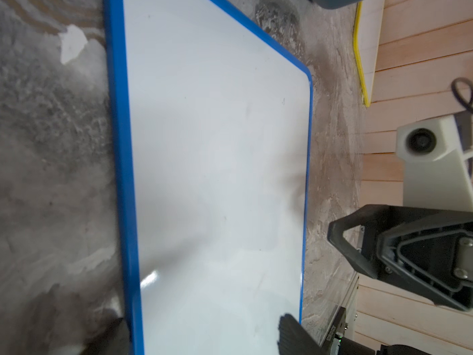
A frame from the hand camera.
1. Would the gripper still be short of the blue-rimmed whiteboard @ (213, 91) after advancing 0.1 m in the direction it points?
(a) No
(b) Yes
(a)
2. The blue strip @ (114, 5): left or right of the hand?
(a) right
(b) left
(b)
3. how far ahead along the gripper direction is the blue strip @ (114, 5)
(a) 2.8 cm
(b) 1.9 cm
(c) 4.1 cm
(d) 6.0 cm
(c)
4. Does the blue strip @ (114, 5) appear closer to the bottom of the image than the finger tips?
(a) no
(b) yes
(a)
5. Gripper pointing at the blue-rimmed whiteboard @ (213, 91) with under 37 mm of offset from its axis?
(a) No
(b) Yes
(a)
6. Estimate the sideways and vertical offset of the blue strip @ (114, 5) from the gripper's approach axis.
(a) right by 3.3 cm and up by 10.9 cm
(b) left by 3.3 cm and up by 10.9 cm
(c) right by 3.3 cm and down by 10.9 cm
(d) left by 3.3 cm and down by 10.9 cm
(b)
